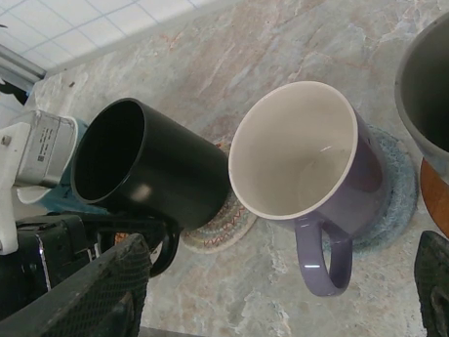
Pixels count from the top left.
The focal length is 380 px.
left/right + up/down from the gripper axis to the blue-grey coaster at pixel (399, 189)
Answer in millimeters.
It's 83 millimeters right and 91 millimeters down.

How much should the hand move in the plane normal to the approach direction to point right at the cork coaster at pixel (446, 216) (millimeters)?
The gripper should go 104 millimeters right and 89 millimeters down.

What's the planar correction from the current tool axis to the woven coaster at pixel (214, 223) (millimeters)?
Go 57 millimeters left and 160 millimeters down.

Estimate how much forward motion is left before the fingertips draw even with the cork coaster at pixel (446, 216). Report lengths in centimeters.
11.7 centimeters more.

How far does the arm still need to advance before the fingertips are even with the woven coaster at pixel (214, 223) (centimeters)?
It's 18.9 centimeters.

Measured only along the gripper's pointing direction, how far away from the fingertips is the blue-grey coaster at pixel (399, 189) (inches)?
Around 5.8 inches forward.

